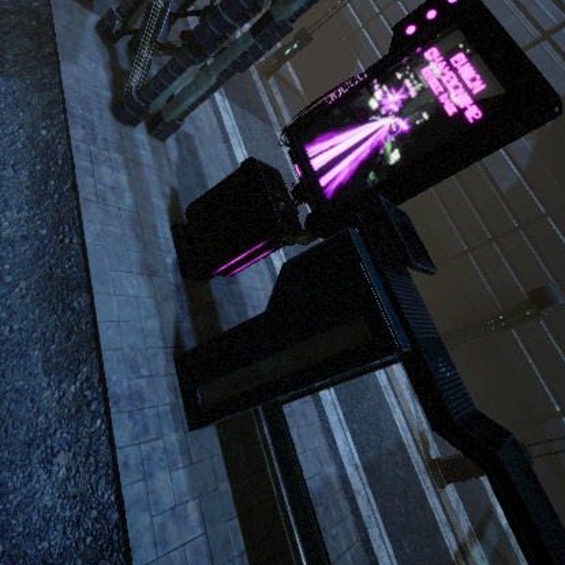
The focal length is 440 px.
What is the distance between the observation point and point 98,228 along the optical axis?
6699 mm

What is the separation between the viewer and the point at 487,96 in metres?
5.53

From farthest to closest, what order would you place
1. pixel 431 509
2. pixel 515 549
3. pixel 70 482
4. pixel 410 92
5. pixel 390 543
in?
pixel 515 549
pixel 431 509
pixel 390 543
pixel 410 92
pixel 70 482

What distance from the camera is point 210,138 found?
11199 mm

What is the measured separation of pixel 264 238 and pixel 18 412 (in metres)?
4.14

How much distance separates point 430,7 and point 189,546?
785 cm

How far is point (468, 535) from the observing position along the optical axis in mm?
13316

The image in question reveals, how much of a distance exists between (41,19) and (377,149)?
7402 millimetres

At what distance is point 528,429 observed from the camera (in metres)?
16.4

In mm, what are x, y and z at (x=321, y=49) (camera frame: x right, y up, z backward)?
(2014, 12299, -21796)

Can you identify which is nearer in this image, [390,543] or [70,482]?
[70,482]

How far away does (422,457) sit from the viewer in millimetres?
13168

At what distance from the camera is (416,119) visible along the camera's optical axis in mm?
5989

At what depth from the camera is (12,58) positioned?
7502 mm

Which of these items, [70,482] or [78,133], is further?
[78,133]

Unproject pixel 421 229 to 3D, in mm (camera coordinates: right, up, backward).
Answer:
(5640, 2321, -18611)

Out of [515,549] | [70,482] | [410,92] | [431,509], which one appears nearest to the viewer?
[70,482]

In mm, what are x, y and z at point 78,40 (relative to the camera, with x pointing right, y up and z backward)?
(-4315, 5123, -8242)

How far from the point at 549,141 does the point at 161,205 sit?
1497 cm

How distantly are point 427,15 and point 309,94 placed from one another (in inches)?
680

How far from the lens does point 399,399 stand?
536 inches

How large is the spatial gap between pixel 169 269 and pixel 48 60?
15.6 ft
